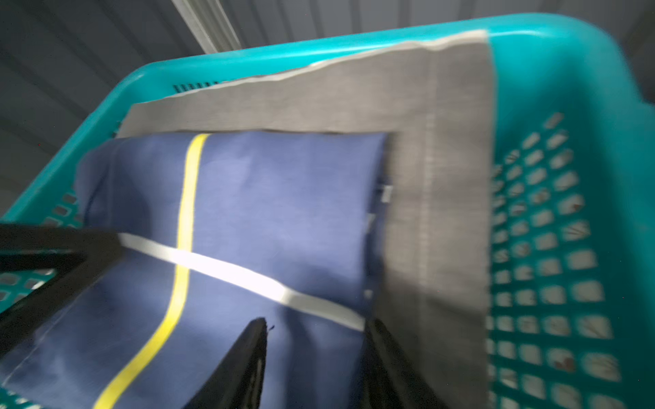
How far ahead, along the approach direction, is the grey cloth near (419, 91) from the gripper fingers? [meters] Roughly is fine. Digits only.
0.06
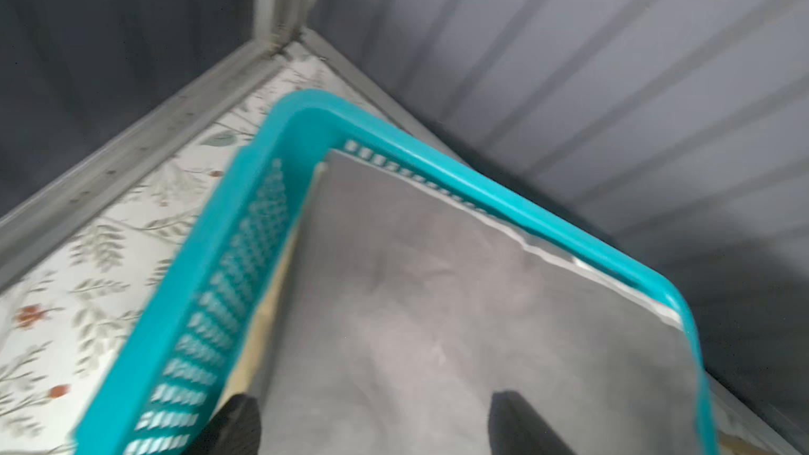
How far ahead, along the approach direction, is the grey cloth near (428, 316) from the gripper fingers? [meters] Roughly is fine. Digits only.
0.09
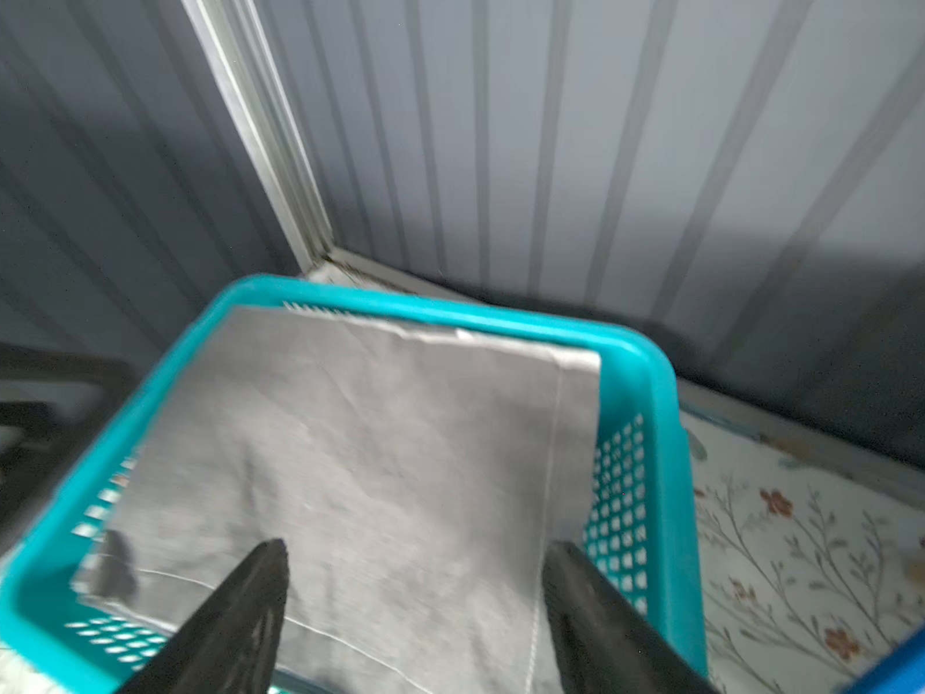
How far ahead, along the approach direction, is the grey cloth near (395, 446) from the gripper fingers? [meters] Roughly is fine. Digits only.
0.13
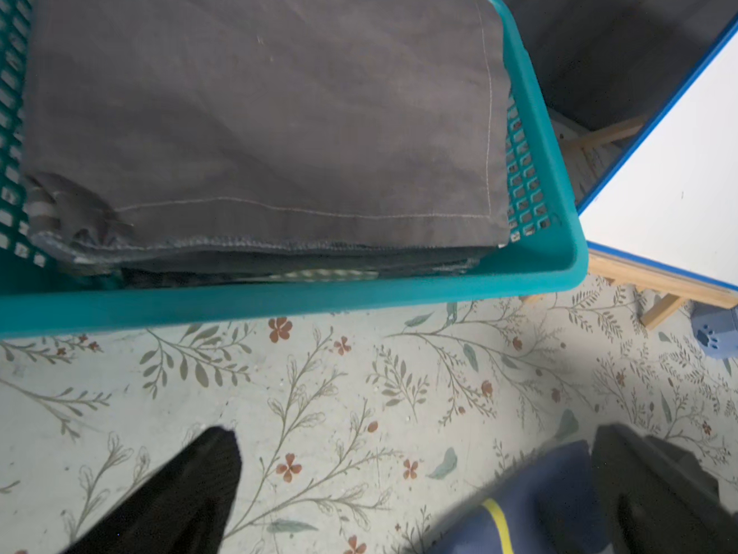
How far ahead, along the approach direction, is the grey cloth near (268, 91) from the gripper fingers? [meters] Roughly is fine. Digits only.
0.16
